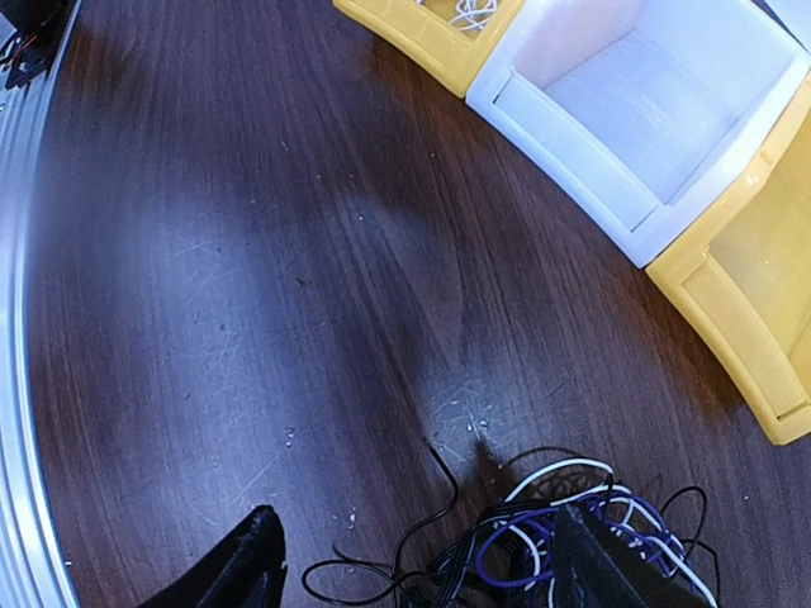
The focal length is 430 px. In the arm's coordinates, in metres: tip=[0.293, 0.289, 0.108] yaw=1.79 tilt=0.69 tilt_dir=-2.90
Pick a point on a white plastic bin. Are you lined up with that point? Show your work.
White plastic bin: pixel (643, 101)
Going straight down, the gripper lands at: (422, 478)
Offset right in the image ≈ 0.145 m
Offset up in the image ≈ 0.209 m
Image right, in the arm's axes = (cos(yaw), sin(yaw)) = (cos(1.79), sin(1.79)) = (-0.217, 0.976)
Image up, in the arm's axes = (-sin(yaw), cos(yaw)) = (-0.976, -0.217)
Move = offset right * image right + offset up * image up = 0.145 * (-0.217, 0.976) + 0.209 * (-0.976, -0.217) = (-0.235, 0.096) m
New position = tip + move = (0.293, 0.289) + (-0.235, 0.096) = (0.058, 0.385) m
Distance to move = sqrt((-0.235)^2 + 0.096^2) = 0.254 m
Lined up (within 0.02 m)? 0.254 >= 0.02, so no
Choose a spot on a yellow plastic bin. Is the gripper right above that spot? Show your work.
Yellow plastic bin: pixel (418, 28)
Going straight down, the gripper lands at: (422, 478)
Offset right in the image ≈ 0.003 m
Offset up in the image ≈ 0.224 m
Image right, in the arm's axes = (cos(yaw), sin(yaw)) = (cos(1.79), sin(1.79)) = (-0.217, 0.976)
Image up, in the arm's axes = (-sin(yaw), cos(yaw)) = (-0.976, -0.217)
Move = offset right * image right + offset up * image up = 0.003 * (-0.217, 0.976) + 0.224 * (-0.976, -0.217) = (-0.219, -0.046) m
New position = tip + move = (0.293, 0.289) + (-0.219, -0.046) = (0.074, 0.243) m
Distance to move = sqrt((-0.219)^2 + (-0.046)^2) = 0.224 m
Lined up (within 0.02 m)? 0.224 >= 0.02, so no
